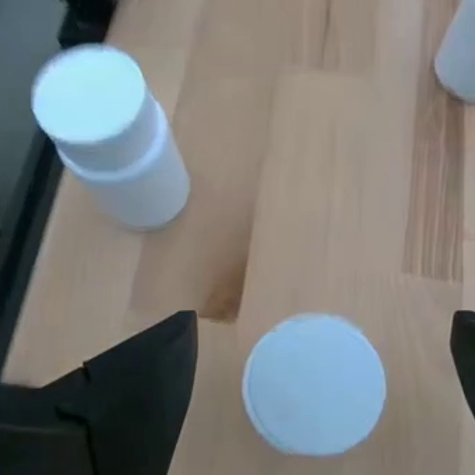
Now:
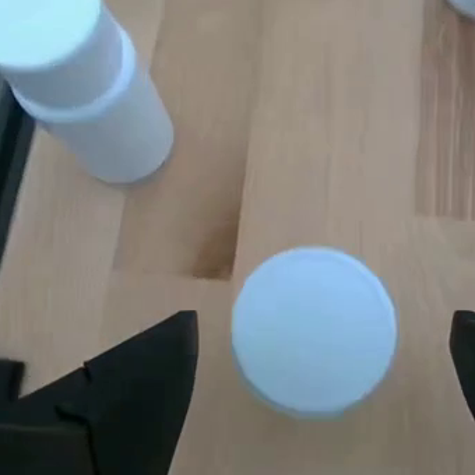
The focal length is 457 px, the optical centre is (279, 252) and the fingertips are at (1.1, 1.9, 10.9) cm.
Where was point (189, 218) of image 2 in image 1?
[200, 264]
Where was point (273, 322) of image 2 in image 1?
[286, 377]
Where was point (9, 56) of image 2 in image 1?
[65, 130]
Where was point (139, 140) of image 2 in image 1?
[161, 196]
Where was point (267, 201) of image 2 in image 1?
[271, 253]
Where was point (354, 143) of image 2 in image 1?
[351, 204]
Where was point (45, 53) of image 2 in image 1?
[96, 132]
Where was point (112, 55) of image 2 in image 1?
[150, 130]
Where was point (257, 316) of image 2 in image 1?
[268, 367]
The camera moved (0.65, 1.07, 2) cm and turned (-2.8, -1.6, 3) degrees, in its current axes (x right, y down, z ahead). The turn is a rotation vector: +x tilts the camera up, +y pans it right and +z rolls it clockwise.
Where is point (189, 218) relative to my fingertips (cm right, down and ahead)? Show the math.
In image 1: (200, 264)
Lens distortion: small
Corrected for the turn = (200, 264) rotated by (2.8, 1.6, -3) degrees = (213, 245)
Shift in y = 245 - 218 = 27 px
Pixels from centre = 245 - 252 = -7 px
Depth = (focal length * move down - pixels from centre * move ahead) / shift = (457 * 1.07 - (-7) * 2) / 27 = (488.99 - (-14)) / 27 = 502.99 / 27 = 18.6 cm
Right of the camera = (x - centre x) * depth / focal length = (189 - 279) * 18.6 / 457 = -3.7 cm
Down from the camera = (y - centre y) * depth / focal length = (218 - 252) * 18.6 / 457 = -1.4 cm
Offset = (right, down, depth) - fingertips = (-3.7, -1.4, 18.6) - (1.1, 1.9, 10.9) = (-4.8, -3.3, 7.7) cm
Is that point where the fingertips would close? no
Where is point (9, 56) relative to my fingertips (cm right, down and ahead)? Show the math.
In image 1: (65, 130)
Lens distortion: small
Corrected for the turn = (65, 130) rotated by (2.8, 1.6, -3) degrees = (71, 119)
Shift in y = 119 - 56 = 63 px
Pixels from centre = 119 - 252 = -133 px
Depth = (focal length * move down - pixels from centre * move ahead) / shift = (457 * 1.07 - (-133) * 2) / 63 = (488.99 - (-266)) / 63 = 754.99 / 63 = 12.0 cm
Right of the camera = (x - centre x) * depth / focal length = (9 - 279) * 12.0 / 457 = -7.1 cm
Down from the camera = (y - centre y) * depth / focal length = (56 - 252) * 12.0 / 457 = -5.1 cm
Offset = (right, down, depth) - fingertips = (-7.1, -5.1, 12.0) - (1.1, 1.9, 10.9) = (-8.2, -7.0, 1.1) cm
Is that point where the fingertips would close? no
